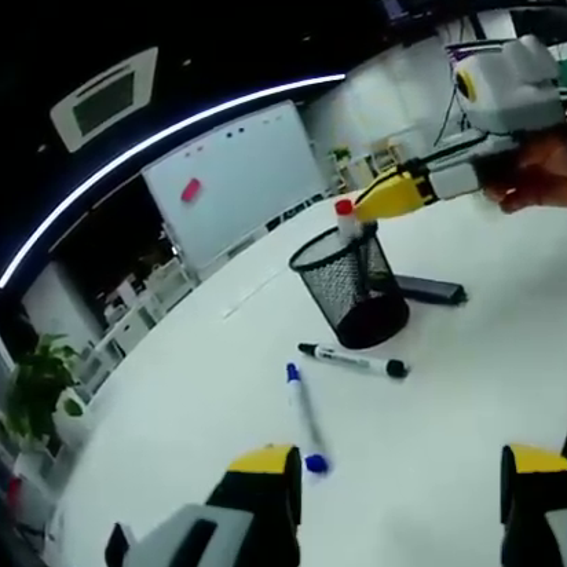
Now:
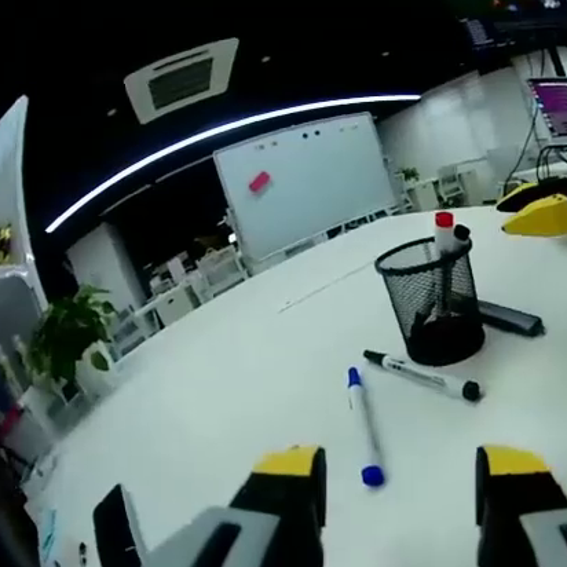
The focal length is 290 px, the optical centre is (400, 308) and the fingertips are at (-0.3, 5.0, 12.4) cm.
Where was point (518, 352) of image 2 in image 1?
[442, 323]
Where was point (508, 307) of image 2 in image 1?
[428, 278]
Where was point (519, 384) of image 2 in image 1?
[445, 355]
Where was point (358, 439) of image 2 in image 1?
[300, 432]
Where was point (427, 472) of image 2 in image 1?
[365, 454]
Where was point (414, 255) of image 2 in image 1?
[325, 246]
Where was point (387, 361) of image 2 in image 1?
[318, 351]
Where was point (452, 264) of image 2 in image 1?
[364, 247]
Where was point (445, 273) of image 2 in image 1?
[358, 256]
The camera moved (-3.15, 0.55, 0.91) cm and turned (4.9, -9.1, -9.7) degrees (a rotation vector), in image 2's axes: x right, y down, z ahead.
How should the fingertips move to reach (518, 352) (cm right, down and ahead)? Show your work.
Match in image 1: (442, 323)
Lens distortion: too large to triangulate
Depth ≈ 24.3 cm
Right of the camera ≈ 10.5 cm
Down from the camera ≈ 4.0 cm
Offset = (right, down, depth) - fingertips = (10.5, 4.0, 24.3) - (-0.3, 5.0, 12.4) = (10.8, -1.0, 11.9) cm
If I closed now, would that point be between the fingertips? no
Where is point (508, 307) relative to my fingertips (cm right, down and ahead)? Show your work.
Match in image 1: (428, 278)
Lens distortion: too large to triangulate
Depth ≈ 28.9 cm
Right of the camera ≈ 11.3 cm
Down from the camera ≈ -0.1 cm
Offset = (right, down, depth) - fingertips = (11.3, -0.1, 28.9) - (-0.3, 5.0, 12.4) = (11.6, -5.1, 16.5) cm
If I closed now, would that point be between the fingertips? no
